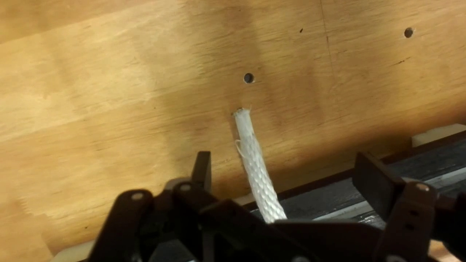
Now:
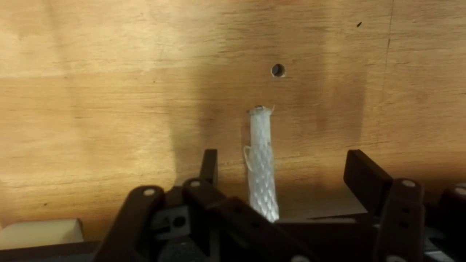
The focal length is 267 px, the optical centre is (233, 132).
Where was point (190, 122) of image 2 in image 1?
[189, 133]
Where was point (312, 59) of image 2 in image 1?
[272, 63]
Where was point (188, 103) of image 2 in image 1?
[184, 118]
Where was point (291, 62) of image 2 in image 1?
[257, 69]
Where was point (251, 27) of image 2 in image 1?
[220, 50]
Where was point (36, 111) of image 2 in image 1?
[66, 152]
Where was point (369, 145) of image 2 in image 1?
[335, 120]
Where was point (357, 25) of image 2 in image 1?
[300, 31]
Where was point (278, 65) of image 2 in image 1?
[248, 74]
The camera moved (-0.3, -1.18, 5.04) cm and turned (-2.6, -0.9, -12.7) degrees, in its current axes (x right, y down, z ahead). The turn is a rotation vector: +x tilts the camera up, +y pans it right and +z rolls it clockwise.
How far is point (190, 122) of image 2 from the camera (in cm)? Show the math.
In image 1: (189, 133)
Lens distortion: small
Corrected for the turn = (189, 133) rotated by (2.6, 0.9, 12.7) degrees = (195, 112)
Disparity in y = 112 - 122 = -10 px
Pixels from centre = 112 - 132 = -20 px
Depth = (focal length * move down - pixels from centre * move ahead) / disparity = (267 * (-1.18) - (-20) * 5.04) / (-10) = (-315.06 - (-100.8)) / (-10) = -214.26 / (-10) = 21.4 cm
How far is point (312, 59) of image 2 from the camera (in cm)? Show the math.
In image 1: (272, 63)
Lens distortion: small
Corrected for the turn = (272, 63) rotated by (2.6, 0.9, 12.7) degrees = (293, 61)
Disparity in x = 293 - 312 = -19 px
Pixels from centre = 293 - 233 = 60 px
Depth = (focal length * move right - pixels from centre * move ahead) / disparity = (267 * (-0.3) - 60 * 5.04) / (-19) = (-80.1 - 302.4) / (-19) = -382.5 / (-19) = 20.1 cm
